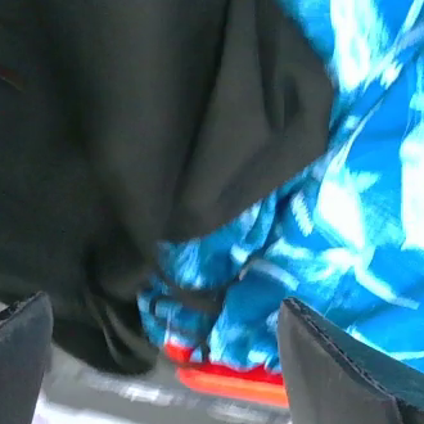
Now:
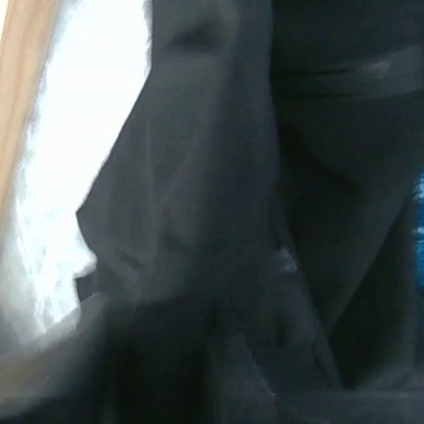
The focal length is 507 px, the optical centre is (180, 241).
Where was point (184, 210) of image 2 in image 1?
out of view
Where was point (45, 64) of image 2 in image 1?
out of view
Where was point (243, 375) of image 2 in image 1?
on the gripper
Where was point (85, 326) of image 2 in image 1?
on the gripper
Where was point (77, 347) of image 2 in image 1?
on the gripper
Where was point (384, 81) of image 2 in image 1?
out of view
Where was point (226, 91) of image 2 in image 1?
out of view
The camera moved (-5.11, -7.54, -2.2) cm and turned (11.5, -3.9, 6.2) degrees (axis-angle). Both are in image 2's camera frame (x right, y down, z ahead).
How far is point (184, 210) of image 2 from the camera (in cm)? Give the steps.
Same point in image 1: out of view, so can't triangulate
Estimated depth ~ 12.5 cm
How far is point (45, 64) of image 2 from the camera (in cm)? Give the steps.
Same point in image 1: out of view, so can't triangulate
Estimated depth ~ 42.1 cm
